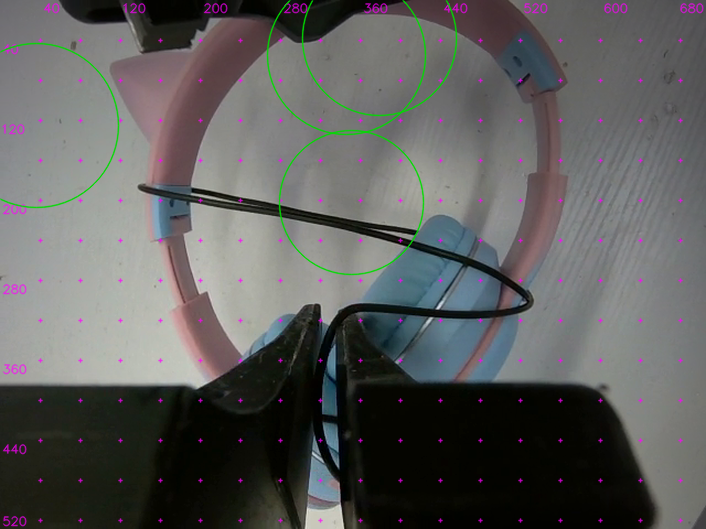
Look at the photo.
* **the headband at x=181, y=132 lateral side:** left
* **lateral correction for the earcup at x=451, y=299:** right
